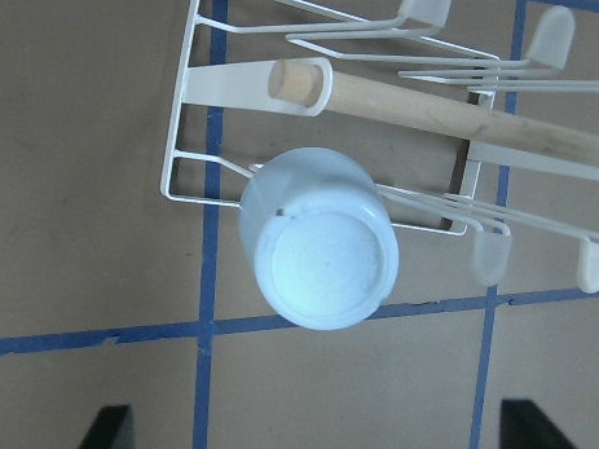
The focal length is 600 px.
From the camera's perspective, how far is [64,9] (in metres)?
0.315

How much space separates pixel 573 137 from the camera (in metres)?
0.250

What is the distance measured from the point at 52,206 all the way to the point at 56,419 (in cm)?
12.8

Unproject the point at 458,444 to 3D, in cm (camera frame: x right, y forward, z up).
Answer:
(12.8, 50.3, -17.8)

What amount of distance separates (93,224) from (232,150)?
9.4 cm

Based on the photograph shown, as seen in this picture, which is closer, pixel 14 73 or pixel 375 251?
pixel 375 251

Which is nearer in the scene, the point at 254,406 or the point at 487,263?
the point at 487,263

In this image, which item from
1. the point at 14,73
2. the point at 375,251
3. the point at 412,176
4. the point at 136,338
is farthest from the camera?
the point at 412,176

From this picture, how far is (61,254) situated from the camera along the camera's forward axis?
33.8cm

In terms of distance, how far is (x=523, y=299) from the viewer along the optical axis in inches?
19.94

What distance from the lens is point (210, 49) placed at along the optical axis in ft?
1.159

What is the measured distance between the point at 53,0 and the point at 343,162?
18.3 centimetres

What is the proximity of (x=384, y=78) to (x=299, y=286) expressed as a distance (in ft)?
0.728

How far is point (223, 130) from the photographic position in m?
0.366

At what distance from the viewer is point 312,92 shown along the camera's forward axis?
19.7 centimetres

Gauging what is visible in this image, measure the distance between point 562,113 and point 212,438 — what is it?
0.363m

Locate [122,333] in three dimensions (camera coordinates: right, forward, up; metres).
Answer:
(-0.107, 0.363, -0.066)

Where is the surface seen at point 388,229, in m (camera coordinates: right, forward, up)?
(0.035, 0.239, -0.002)

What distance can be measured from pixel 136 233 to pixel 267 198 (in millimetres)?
137

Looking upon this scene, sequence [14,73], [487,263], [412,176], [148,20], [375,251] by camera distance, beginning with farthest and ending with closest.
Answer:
[412,176]
[148,20]
[14,73]
[487,263]
[375,251]

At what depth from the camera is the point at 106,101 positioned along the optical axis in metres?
0.334

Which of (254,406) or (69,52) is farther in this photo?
(254,406)

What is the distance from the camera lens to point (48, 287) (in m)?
0.339
